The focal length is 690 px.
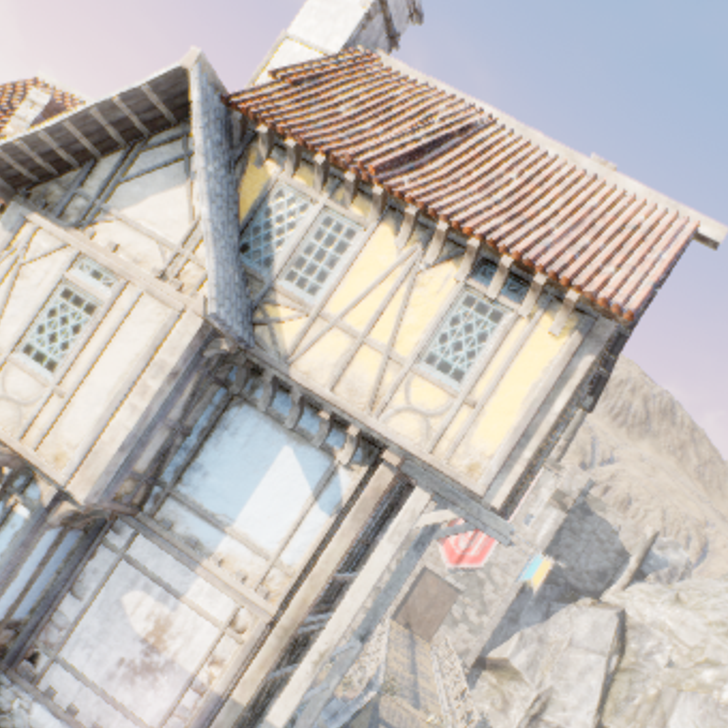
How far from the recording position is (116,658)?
980cm

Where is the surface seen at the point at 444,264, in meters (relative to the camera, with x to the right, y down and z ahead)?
(1.18, -1.33, 10.01)

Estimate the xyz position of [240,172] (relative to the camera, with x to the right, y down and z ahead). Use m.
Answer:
(-1.79, -2.76, 11.10)

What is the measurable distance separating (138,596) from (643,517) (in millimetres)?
74829

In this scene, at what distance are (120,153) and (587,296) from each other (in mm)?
7442

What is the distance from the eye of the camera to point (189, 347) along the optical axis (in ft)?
32.3

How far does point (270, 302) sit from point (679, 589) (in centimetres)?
4281

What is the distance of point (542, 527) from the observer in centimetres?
4252

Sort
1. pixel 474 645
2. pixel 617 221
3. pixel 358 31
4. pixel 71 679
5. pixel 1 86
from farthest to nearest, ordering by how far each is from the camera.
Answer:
pixel 474 645, pixel 1 86, pixel 358 31, pixel 617 221, pixel 71 679

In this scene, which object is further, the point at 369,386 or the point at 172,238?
the point at 172,238

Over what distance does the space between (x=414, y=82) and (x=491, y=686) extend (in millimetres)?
38021

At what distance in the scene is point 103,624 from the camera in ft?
32.8

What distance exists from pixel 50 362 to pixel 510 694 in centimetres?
3817

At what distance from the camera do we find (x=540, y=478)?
4323cm

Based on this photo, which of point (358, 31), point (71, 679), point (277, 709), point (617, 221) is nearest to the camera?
point (277, 709)

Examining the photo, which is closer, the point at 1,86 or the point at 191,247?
the point at 191,247

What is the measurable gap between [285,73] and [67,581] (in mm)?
8620

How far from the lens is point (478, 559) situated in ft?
139

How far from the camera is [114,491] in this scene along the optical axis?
9722mm

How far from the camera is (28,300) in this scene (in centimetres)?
1080

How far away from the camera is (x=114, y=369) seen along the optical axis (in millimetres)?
9984

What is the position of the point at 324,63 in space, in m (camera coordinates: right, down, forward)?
(-0.59, -4.94, 12.72)

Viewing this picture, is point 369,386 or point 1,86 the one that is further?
point 1,86
